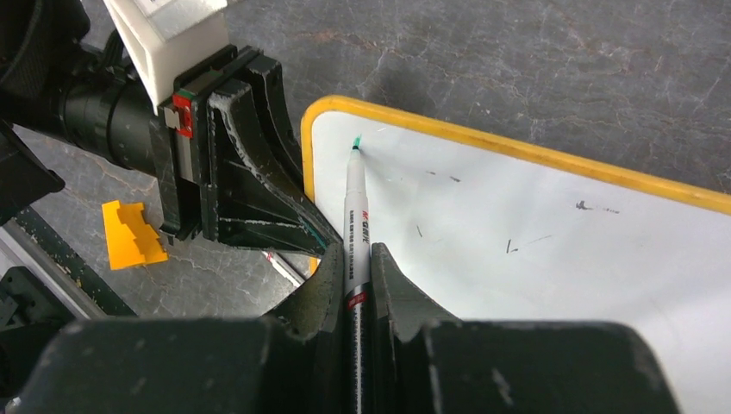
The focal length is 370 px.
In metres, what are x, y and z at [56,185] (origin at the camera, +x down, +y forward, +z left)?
(-0.013, 0.205, 0.171)

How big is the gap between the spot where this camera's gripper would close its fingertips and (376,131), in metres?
0.05

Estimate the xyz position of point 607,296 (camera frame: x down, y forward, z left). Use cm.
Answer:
(4.3, 18.1, -12.0)

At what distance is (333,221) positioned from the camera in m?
0.21

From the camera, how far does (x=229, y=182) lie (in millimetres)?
196

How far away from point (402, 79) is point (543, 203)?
0.700ft

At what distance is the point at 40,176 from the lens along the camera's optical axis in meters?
0.20

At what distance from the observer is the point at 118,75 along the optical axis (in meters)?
0.18

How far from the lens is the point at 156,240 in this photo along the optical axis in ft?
1.22

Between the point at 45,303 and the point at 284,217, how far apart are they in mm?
348

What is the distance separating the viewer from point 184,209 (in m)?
0.20

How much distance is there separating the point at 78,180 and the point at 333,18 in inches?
12.54

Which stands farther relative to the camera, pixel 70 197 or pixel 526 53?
pixel 70 197

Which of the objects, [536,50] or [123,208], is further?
[123,208]

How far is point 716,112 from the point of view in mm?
284

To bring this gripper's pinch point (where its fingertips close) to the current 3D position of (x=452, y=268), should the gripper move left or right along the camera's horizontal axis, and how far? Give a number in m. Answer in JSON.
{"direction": "right", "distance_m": 0.050}

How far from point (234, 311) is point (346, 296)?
296 mm

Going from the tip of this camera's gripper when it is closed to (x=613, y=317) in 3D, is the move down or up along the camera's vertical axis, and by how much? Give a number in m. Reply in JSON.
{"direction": "down", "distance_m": 0.039}

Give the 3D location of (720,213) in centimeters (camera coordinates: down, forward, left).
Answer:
(0.2, 13.6, -13.2)

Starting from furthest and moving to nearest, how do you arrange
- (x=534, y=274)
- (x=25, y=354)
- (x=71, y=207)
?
(x=71, y=207) > (x=25, y=354) > (x=534, y=274)

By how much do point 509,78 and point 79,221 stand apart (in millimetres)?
452

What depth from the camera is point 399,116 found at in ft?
0.52

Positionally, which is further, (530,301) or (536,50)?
(536,50)

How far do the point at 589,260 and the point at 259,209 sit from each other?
0.17m

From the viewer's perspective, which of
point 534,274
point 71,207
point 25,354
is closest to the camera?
point 534,274

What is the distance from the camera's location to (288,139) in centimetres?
21.2

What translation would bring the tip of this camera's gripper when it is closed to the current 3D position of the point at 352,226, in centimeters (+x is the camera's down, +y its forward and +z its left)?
(-1.0, -0.7, 0.3)
